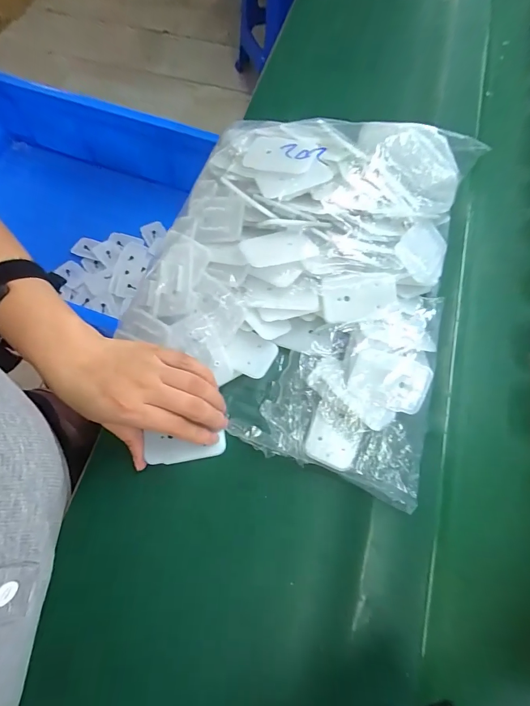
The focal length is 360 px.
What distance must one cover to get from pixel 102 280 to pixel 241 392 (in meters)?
0.440

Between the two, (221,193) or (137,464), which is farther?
(221,193)

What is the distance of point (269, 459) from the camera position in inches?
12.43

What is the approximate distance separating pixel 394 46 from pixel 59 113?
671mm

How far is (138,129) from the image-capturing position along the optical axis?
64.1 cm

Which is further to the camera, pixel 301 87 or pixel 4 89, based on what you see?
pixel 301 87

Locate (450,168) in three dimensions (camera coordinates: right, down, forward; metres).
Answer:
(0.175, -0.175, 0.339)

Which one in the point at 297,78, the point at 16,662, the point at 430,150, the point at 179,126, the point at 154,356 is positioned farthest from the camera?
the point at 297,78

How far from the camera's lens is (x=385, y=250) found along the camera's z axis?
325 millimetres

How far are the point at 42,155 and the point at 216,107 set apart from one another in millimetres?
977

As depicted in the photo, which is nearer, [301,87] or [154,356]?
[154,356]

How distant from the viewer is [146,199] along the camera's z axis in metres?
0.779

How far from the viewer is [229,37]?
1.542 metres

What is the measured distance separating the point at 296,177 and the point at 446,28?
623 mm

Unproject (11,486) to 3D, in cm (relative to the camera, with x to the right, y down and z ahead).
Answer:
(-13.7, 7.2, 19.3)

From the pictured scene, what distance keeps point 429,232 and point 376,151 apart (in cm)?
9.0

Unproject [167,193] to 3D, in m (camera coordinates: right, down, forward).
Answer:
(-0.206, -0.337, 0.755)

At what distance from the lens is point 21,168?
2.503 feet

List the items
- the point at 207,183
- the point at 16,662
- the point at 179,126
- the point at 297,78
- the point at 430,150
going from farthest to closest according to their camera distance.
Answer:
1. the point at 297,78
2. the point at 179,126
3. the point at 207,183
4. the point at 430,150
5. the point at 16,662

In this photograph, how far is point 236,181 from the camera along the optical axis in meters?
0.358

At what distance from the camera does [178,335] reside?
329 mm

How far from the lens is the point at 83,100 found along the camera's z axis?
0.629 m

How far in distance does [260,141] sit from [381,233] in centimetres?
15.4
